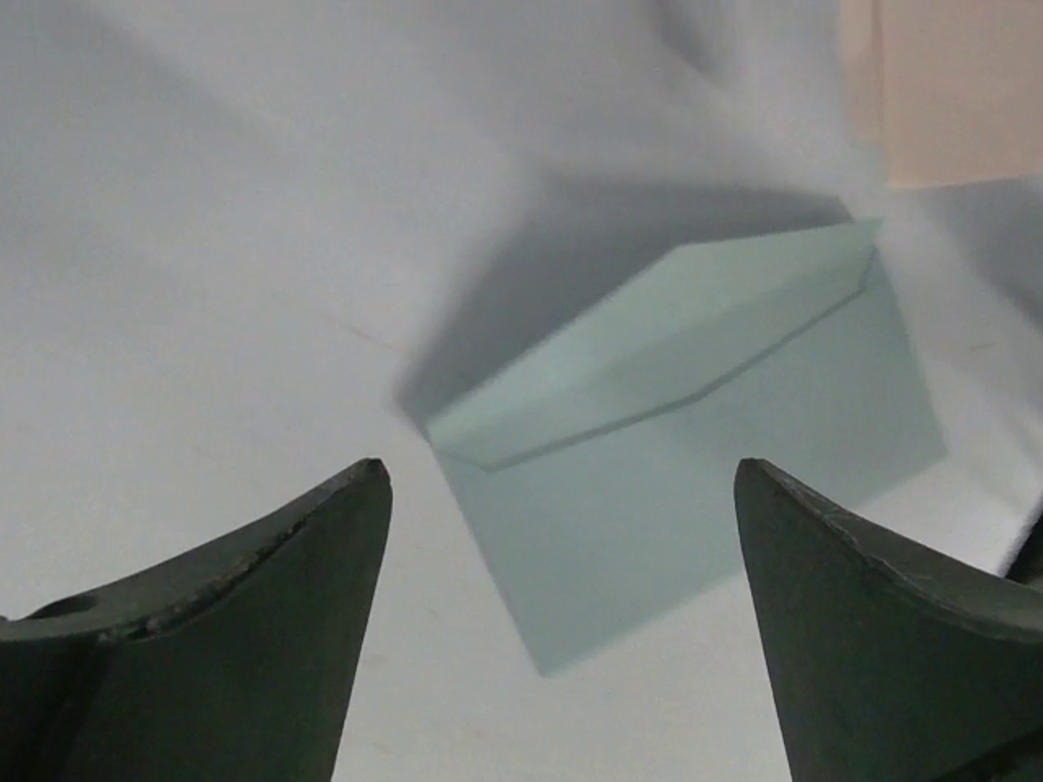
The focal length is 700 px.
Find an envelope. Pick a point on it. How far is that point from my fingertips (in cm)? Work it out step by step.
Where the fingertips would meet: pixel (559, 481), depth ≈ 14.9 cm
Envelope: pixel (737, 359), depth ≈ 31.2 cm
Ahead = object depth - fingertip depth = 31.2 - 14.9 = 16.3 cm
Right of the fingertips ≈ 7.7 cm
Down from the fingertips ≈ -3.4 cm
Distance = sqrt(ahead^2 + right^2 + down^2) = sqrt(16.3^2 + 7.7^2 + (-3.4)^2) = 18.3 cm
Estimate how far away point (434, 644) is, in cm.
29.0
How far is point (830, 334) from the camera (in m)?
0.321
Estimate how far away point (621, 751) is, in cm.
31.1
